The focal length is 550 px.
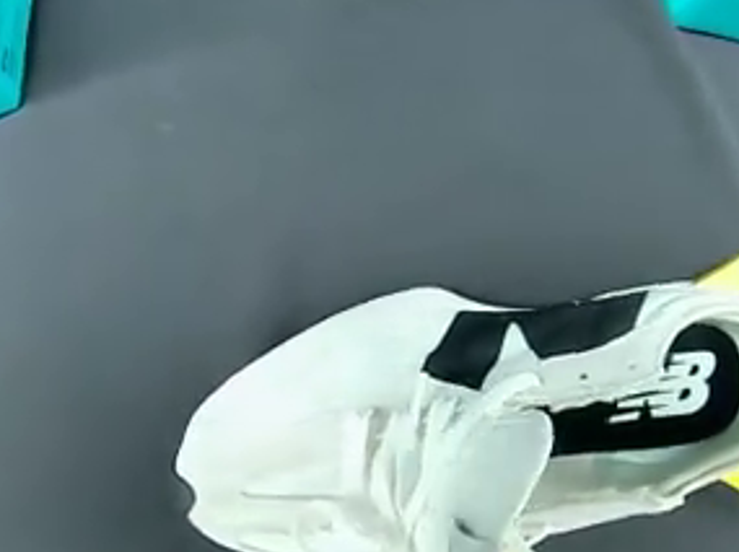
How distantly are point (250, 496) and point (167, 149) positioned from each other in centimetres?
17.8

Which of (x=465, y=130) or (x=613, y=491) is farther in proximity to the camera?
(x=465, y=130)

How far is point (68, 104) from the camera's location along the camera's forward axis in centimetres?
26.6

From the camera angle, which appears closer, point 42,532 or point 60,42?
point 42,532

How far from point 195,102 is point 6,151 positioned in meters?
0.118

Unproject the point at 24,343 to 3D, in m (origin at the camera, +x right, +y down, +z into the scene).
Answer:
(-0.185, 0.029, 0.252)

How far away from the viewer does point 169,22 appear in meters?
0.274

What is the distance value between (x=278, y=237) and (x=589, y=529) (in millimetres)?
224

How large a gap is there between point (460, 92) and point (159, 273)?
179mm

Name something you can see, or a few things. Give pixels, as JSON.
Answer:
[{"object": "shoe", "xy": [525, 428]}]

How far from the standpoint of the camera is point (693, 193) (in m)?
0.278

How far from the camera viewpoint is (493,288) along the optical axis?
0.266 metres

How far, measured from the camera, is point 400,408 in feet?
0.625

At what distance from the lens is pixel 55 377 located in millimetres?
251

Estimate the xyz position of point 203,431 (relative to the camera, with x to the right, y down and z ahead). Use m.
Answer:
(-0.067, 0.062, 0.208)

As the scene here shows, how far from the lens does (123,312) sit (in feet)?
0.840

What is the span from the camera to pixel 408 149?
0.890 feet

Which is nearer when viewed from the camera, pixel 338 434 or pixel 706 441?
pixel 338 434
